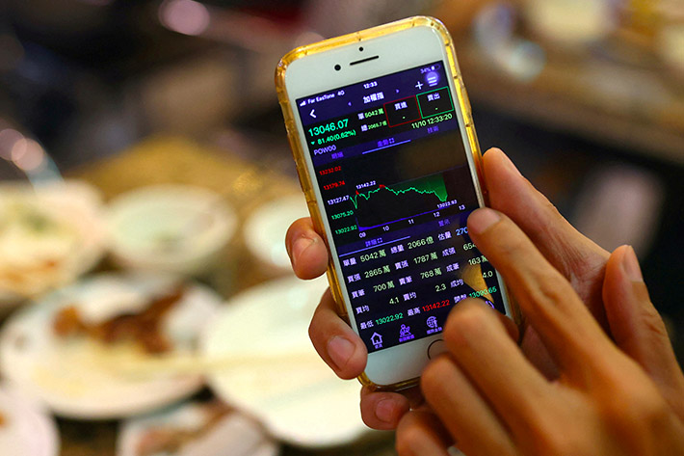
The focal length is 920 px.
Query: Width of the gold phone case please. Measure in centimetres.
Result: 7.5
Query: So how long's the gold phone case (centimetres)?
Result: 14.0
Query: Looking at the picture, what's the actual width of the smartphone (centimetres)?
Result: 6.9
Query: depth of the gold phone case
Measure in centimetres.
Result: 35.8
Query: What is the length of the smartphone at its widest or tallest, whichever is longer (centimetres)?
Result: 13.7
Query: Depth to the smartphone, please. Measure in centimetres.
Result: 35.7
